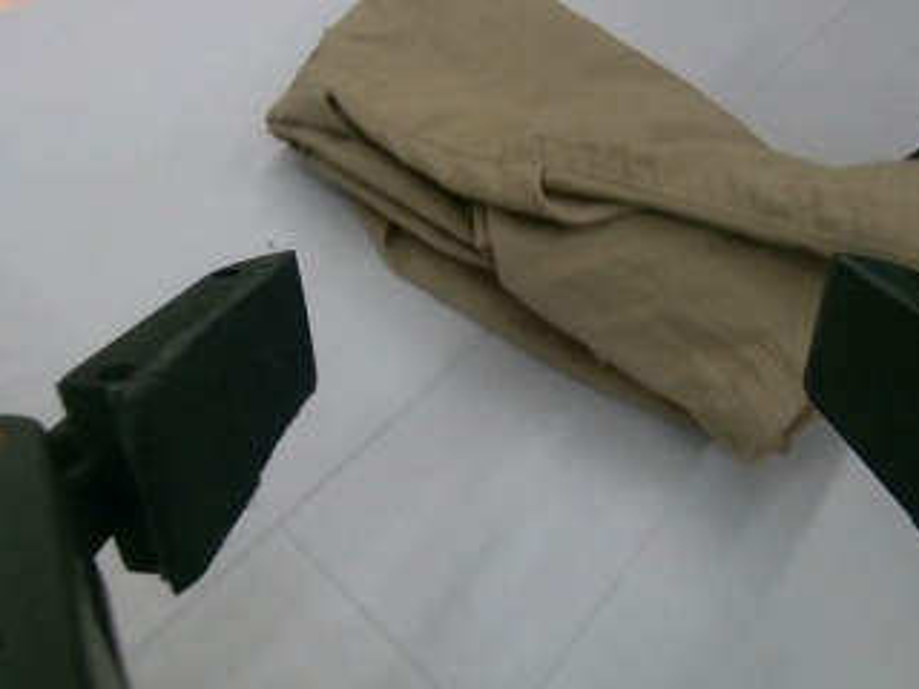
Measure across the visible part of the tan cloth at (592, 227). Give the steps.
Real size ≈ 12.8 cm
Edges: (535, 352), (664, 70)
Size in pixels = √((664 − 535)² + (352 − 70)²) = 310 px
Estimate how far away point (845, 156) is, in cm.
32.0
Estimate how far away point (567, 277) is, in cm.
20.1
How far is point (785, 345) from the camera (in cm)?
18.3
